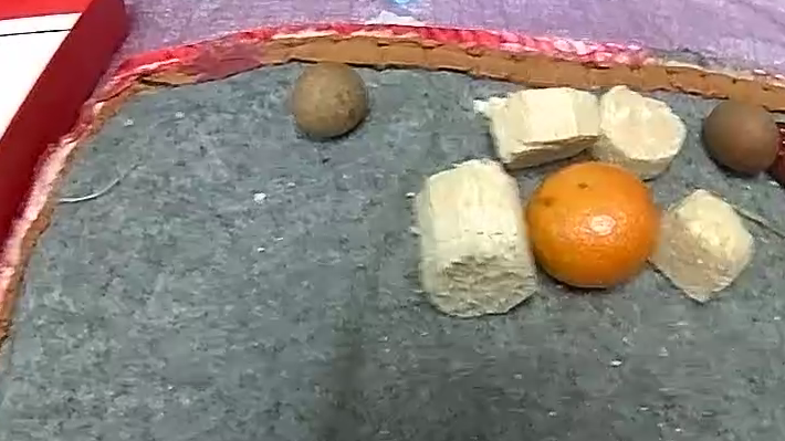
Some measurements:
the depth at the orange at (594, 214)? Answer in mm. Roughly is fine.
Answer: roughly 159 mm
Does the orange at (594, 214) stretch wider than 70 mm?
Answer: no
